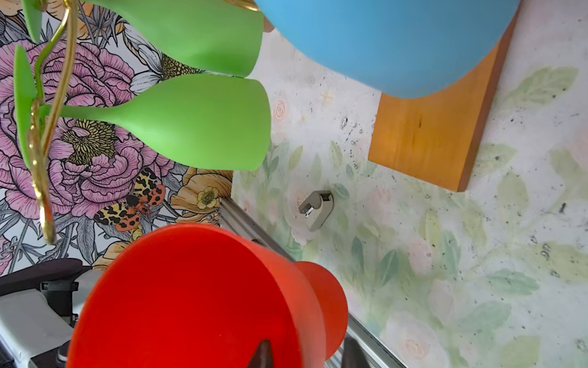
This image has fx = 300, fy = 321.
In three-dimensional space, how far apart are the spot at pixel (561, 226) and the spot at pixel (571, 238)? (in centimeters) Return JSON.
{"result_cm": 1}
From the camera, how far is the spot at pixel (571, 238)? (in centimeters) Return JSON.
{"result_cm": 23}
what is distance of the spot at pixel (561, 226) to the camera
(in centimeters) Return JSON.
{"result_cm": 24}
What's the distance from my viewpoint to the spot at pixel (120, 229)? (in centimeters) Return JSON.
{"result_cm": 73}
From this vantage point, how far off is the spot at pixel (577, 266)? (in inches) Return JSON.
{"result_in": 9}
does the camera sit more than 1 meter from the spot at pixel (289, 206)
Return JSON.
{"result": false}
